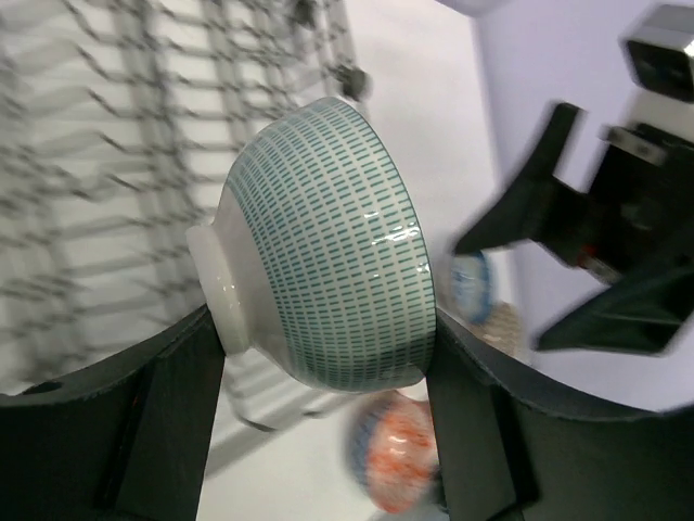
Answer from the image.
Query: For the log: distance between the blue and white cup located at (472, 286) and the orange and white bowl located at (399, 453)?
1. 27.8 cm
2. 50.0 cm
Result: 1
